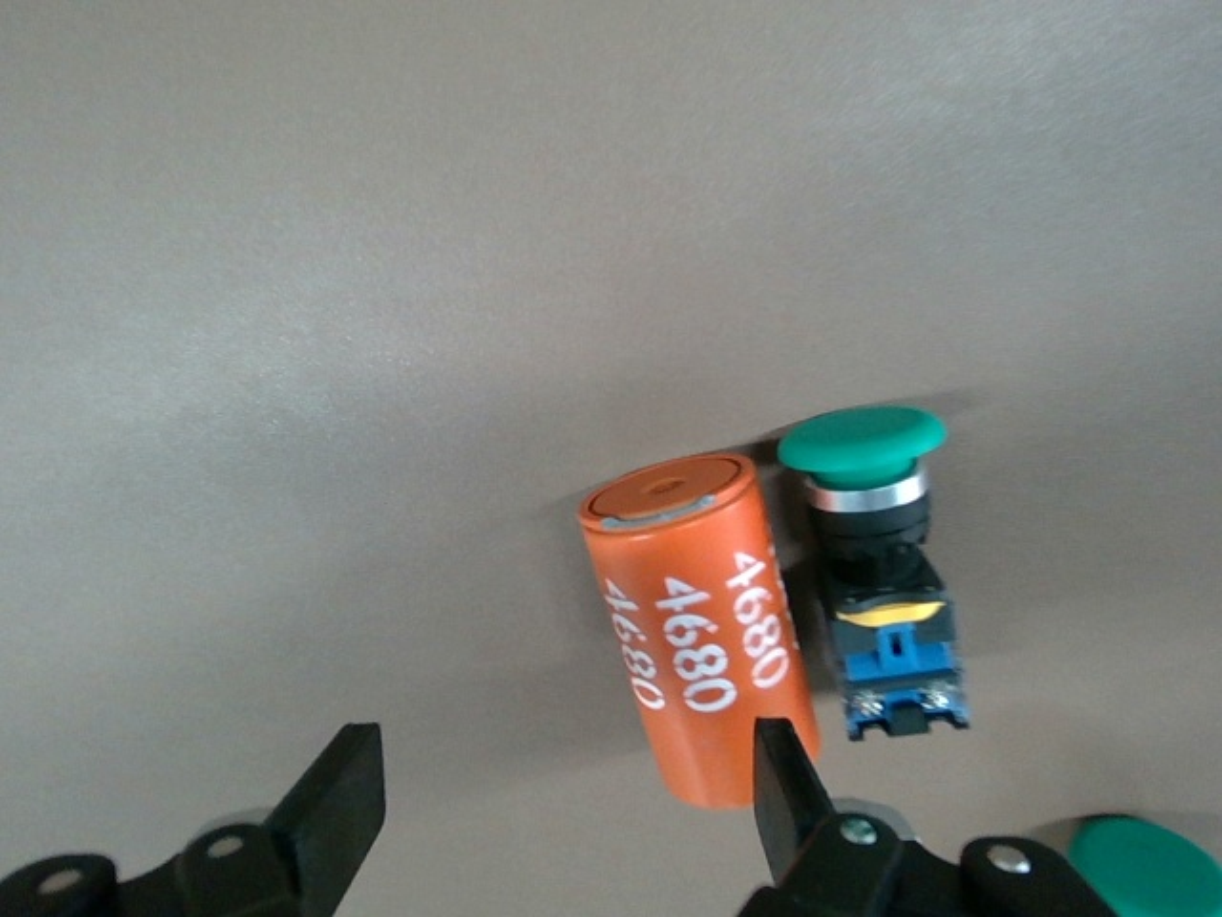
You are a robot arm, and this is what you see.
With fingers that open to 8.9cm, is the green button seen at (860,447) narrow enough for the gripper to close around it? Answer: yes
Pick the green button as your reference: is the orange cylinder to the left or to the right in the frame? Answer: left
